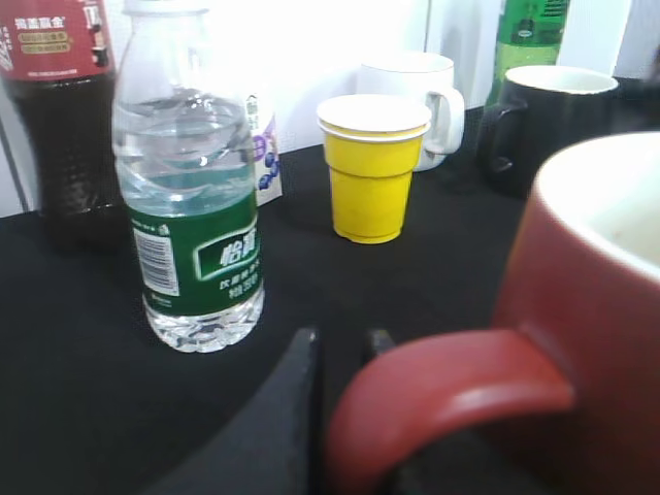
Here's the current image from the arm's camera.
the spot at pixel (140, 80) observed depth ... 19.6 cm.
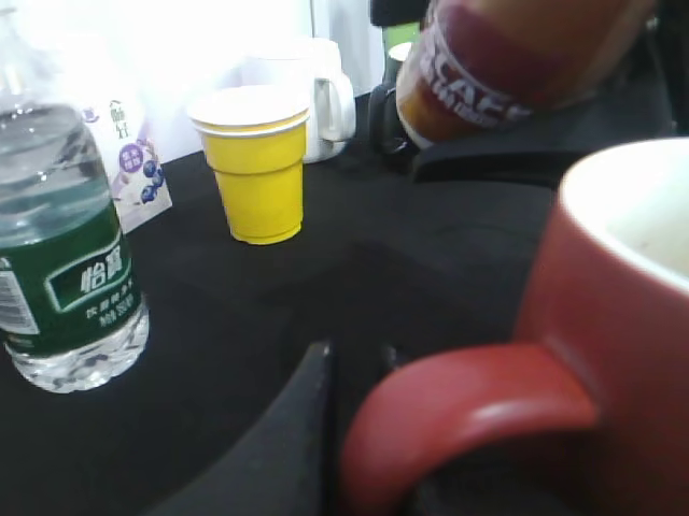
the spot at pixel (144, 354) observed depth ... 24.9 cm.
